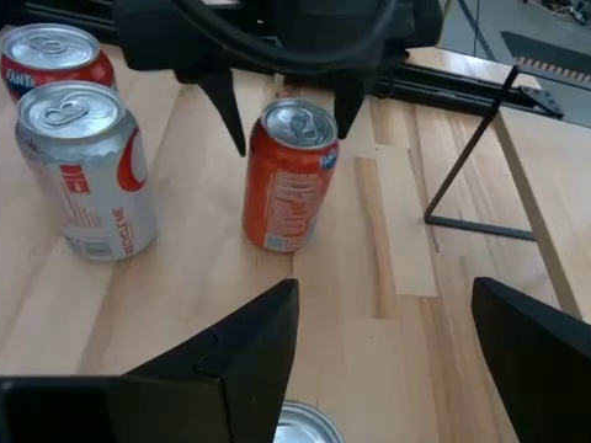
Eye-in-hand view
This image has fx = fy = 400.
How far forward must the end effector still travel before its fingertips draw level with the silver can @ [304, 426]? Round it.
0.03 m more.

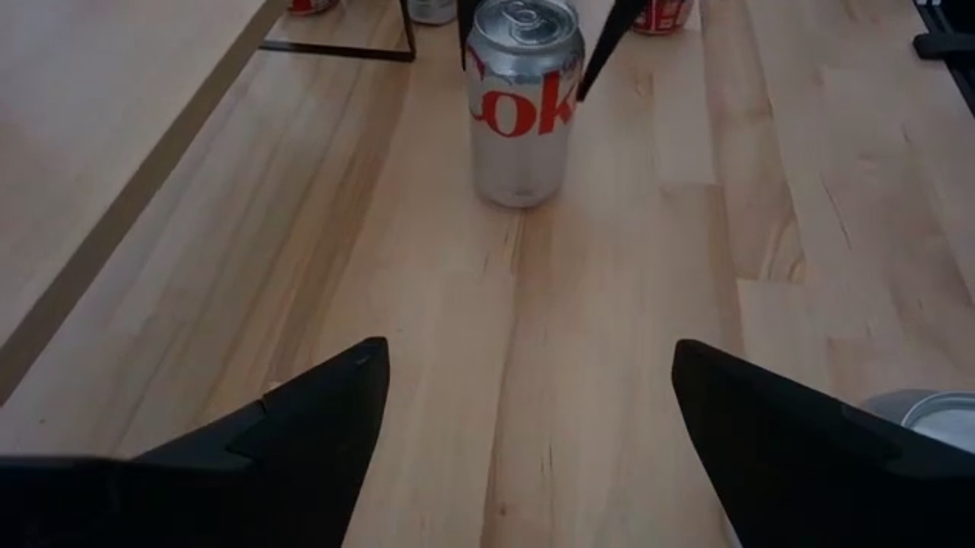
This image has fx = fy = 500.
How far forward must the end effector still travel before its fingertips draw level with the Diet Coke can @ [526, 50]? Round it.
0.18 m more.

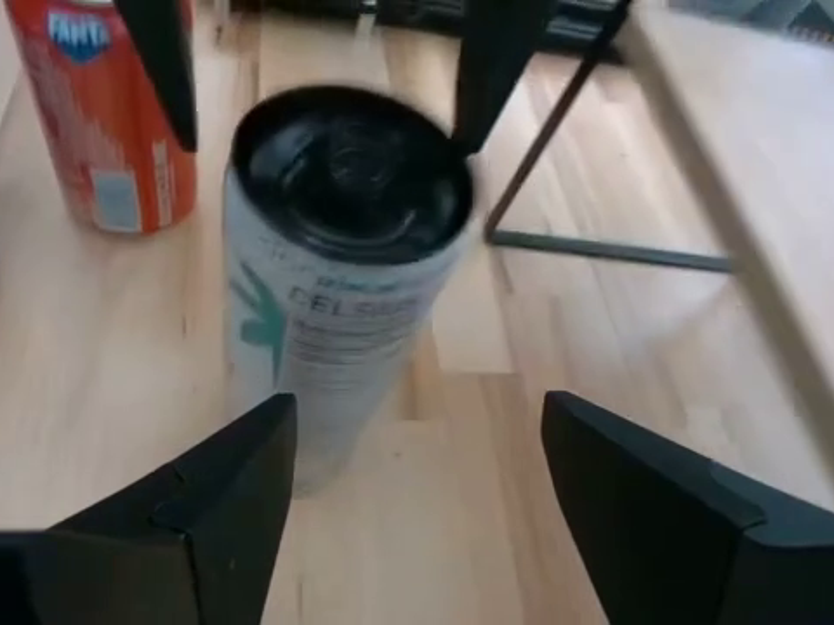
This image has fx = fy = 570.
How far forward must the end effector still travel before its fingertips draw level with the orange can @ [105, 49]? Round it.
0.12 m more.

